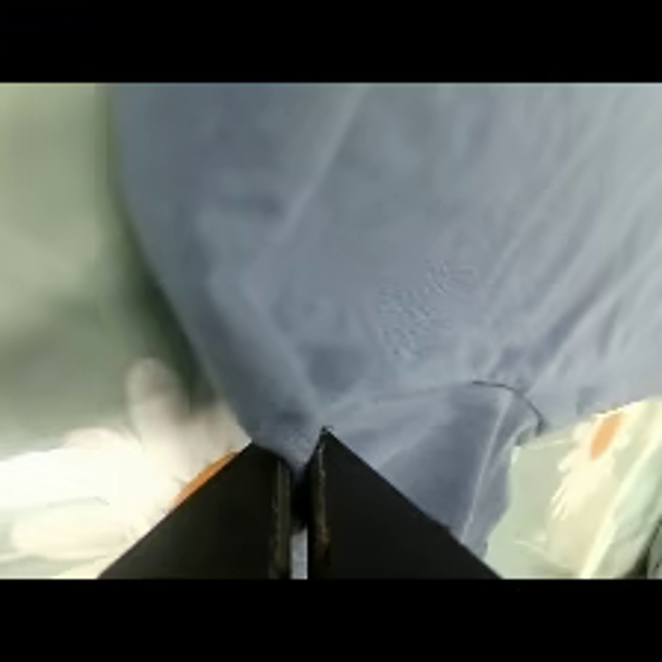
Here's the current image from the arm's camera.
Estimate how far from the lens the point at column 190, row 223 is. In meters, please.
Somewhere near 0.152 meters.
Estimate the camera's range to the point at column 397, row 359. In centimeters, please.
23.5 centimeters from the camera.
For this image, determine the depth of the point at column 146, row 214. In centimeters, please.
Approximately 14.3 centimeters.
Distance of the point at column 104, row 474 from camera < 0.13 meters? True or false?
False.
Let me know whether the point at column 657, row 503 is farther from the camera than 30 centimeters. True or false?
True.
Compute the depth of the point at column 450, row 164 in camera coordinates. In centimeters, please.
Somewhere near 20.9 centimeters.
